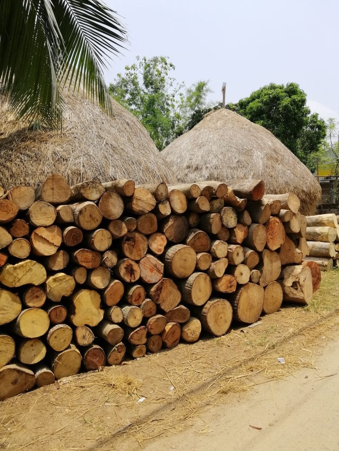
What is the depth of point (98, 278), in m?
3.44
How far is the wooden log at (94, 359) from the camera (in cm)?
345.5
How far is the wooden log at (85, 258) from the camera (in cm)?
335.9
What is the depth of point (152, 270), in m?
3.78
